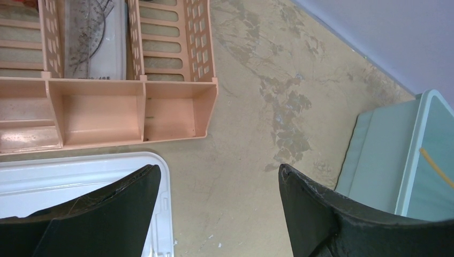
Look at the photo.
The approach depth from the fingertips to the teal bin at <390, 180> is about 11 centimeters.
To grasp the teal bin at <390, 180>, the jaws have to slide right.
